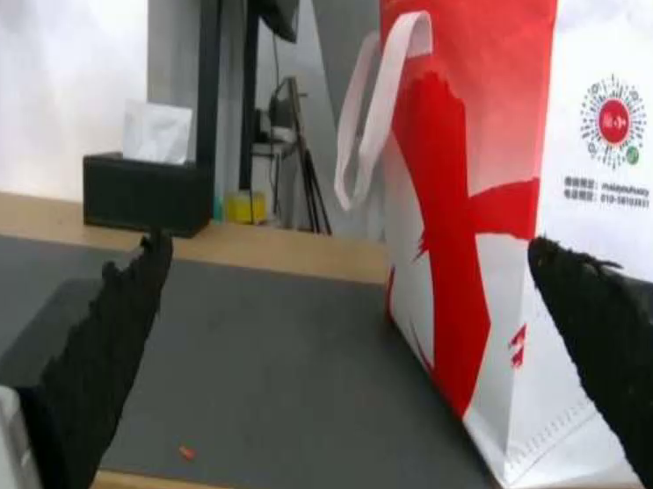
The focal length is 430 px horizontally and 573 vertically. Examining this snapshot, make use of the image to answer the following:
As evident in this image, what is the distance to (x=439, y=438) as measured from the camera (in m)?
0.34

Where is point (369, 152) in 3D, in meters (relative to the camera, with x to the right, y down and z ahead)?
(0.033, -0.054, 0.332)

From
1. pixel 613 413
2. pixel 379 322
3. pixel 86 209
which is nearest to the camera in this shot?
pixel 613 413

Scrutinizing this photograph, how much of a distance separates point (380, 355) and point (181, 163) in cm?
52.7

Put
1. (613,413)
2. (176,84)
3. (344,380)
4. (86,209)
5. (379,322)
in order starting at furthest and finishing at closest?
(176,84), (86,209), (379,322), (344,380), (613,413)

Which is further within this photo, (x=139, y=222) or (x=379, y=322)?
(x=139, y=222)

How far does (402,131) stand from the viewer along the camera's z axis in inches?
13.95

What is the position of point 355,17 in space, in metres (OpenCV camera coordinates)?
(0.120, -0.719, 1.796)

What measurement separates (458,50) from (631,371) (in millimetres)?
249

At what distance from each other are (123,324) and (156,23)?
941 mm

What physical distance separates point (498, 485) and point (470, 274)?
11.3cm

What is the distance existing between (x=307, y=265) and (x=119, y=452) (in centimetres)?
44.0

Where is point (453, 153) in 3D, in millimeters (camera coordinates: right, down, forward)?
(90, -49, 308)

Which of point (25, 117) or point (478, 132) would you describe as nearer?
point (478, 132)

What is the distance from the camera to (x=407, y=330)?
408 mm

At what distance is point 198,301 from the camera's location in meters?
0.52

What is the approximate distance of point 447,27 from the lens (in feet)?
1.00

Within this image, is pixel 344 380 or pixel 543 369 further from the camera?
pixel 344 380

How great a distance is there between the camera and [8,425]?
0.06 m

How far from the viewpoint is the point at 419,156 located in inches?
13.27

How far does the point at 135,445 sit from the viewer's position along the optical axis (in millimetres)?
290

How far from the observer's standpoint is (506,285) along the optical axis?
0.926ft

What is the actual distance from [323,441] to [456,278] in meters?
0.13
